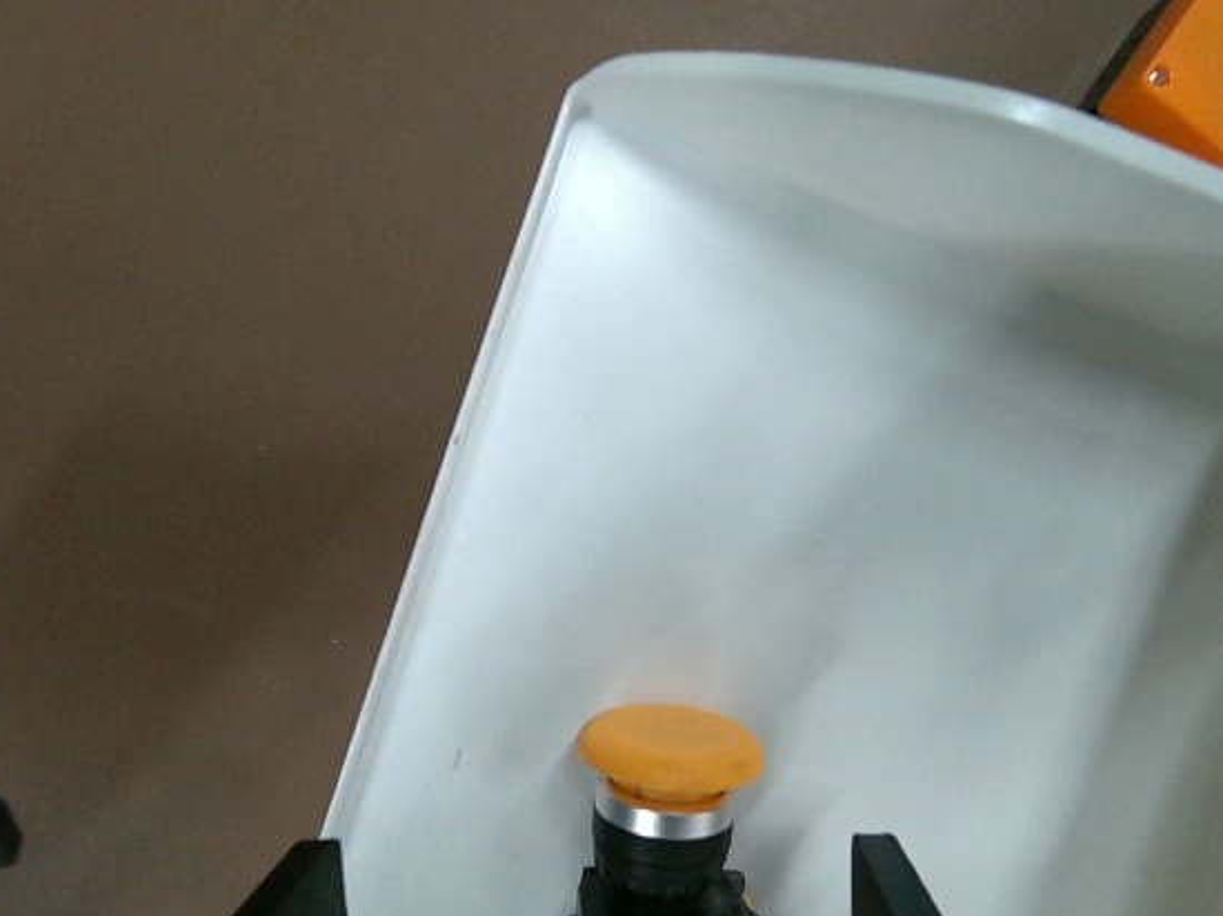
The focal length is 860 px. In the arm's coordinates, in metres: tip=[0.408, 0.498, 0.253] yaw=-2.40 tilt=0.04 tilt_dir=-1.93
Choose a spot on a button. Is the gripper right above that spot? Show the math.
Button: at (663, 857)
Going straight down, the gripper lands at: (598, 832)
Gap right in the image ≈ 0.013 m
Gap up in the image ≈ -0.004 m
Image right, in the arm's axes = (cos(yaw), sin(yaw)) = (cos(-2.40), sin(-2.40)) = (-0.737, -0.675)
Image up, in the arm's axes = (-sin(yaw), cos(yaw)) = (0.675, -0.737)
Move = gap right × image right + gap up × image up = 0.013 × (-0.737, -0.675) + (-0.004) × (0.675, -0.737) = (-0.012, -0.006) m
New position = tip + move = (0.408, 0.498) + (-0.012, -0.006) = (0.396, 0.492) m
Distance to move = √((-0.012)² + (-0.006)²) = 0.013 m
Lined up (within 0.02 m)? 0.013 < 0.02, so yes
